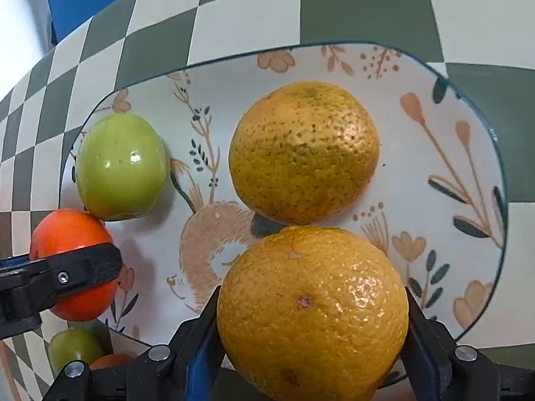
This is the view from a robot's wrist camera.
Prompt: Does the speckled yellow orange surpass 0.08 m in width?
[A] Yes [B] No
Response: [B]

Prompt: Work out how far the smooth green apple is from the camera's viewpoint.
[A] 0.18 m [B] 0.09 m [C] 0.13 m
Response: [C]

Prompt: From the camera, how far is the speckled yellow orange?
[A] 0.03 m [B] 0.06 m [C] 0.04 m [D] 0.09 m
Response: [D]

